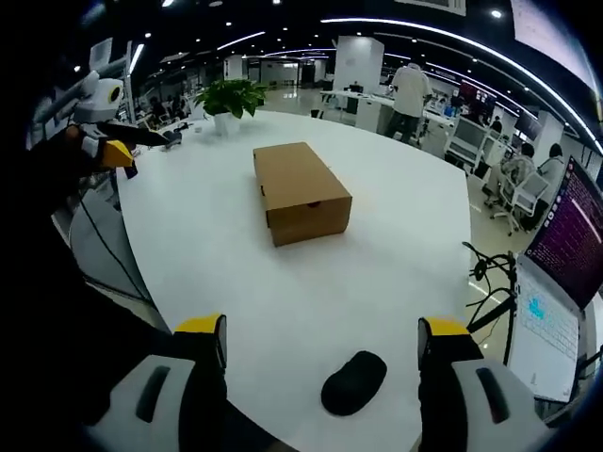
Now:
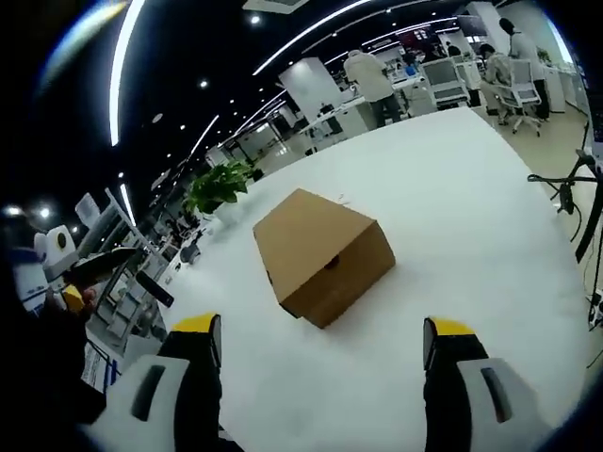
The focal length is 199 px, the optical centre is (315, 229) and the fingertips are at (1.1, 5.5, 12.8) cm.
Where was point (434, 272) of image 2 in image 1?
[367, 252]
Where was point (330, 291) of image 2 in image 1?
[301, 222]
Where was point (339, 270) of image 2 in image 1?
[314, 212]
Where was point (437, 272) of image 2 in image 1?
[369, 253]
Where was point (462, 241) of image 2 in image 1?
[395, 246]
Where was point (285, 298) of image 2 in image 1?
[272, 208]
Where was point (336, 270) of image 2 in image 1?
[313, 210]
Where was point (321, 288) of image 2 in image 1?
[296, 216]
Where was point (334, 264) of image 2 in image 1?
[314, 206]
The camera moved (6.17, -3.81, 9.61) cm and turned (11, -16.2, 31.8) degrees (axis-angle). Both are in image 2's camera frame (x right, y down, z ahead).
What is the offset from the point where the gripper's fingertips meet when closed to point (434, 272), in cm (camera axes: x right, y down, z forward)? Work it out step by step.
In image 1: (367, 252)
Lens distortion: too large to triangulate
Depth by eye ≈ 23.2 cm
Right of the camera ≈ 16.2 cm
Down from the camera ≈ 5.9 cm
From the fingertips = (right, down, depth) - fingertips = (16.2, 5.9, 23.2) - (1.1, 5.5, 12.8) = (15.1, 0.4, 10.4) cm
Between the fingers? no
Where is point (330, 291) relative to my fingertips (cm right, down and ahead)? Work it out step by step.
In image 1: (301, 222)
Lens distortion: small
Corrected for the turn = (301, 222) rotated by (-11, 16.2, -31.8) degrees = (364, 252)
Shift in y = 252 - 291 = -39 px
Pixels from centre = 252 - 229 = 23 px
Depth = (focal length · move down - pixels from centre · move ahead) / shift = (199 · (-3.81) - 23 · 9.61) / (-39) = (-758.19 - 221.03) / (-39) = -979.22 / (-39) = 25.1 cm
Right of the camera ≈ 1.9 cm
Down from the camera ≈ 8.1 cm
From the fingertips = (right, down, depth) - fingertips = (1.9, 8.1, 25.1) - (1.1, 5.5, 12.8) = (0.8, 2.6, 12.3) cm
Between the fingers? no
